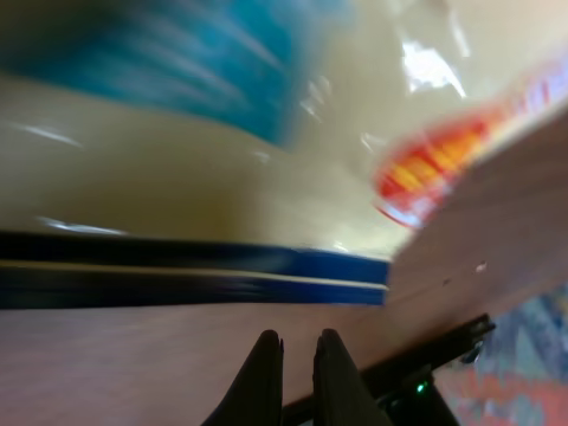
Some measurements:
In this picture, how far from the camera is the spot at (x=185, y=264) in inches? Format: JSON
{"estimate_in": 3.7}
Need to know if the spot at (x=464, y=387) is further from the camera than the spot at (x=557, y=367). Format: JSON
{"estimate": true}
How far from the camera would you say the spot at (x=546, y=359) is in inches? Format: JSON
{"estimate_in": 34.9}
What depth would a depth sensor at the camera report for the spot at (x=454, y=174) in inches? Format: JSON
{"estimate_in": 5.0}
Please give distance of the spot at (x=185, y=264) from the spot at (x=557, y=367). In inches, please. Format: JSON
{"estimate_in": 42.6}
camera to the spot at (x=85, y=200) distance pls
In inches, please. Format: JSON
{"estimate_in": 2.6}
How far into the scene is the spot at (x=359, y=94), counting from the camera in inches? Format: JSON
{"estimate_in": 2.9}
